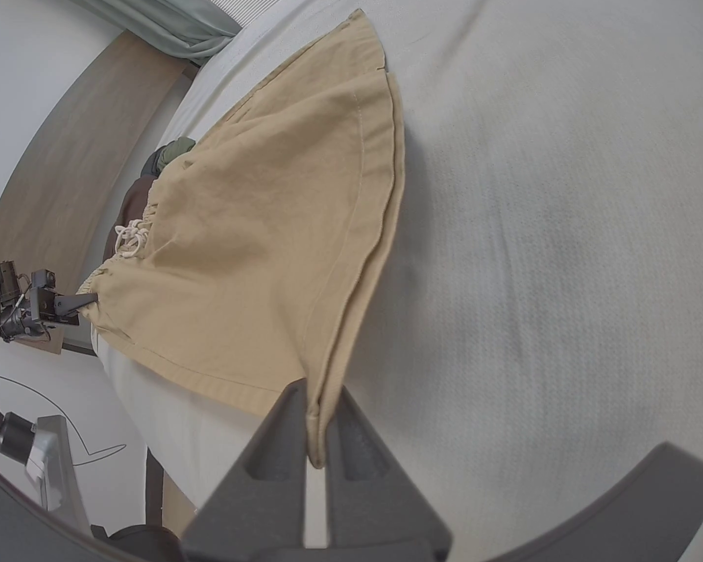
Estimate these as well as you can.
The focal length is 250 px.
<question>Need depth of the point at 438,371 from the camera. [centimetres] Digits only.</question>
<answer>11.1</answer>
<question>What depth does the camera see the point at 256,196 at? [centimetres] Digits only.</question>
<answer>16.5</answer>
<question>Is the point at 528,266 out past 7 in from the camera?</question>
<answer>no</answer>
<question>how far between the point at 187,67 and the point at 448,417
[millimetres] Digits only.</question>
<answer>1604</answer>
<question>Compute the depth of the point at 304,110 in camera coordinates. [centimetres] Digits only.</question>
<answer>13.7</answer>
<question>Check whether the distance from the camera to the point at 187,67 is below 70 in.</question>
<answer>yes</answer>
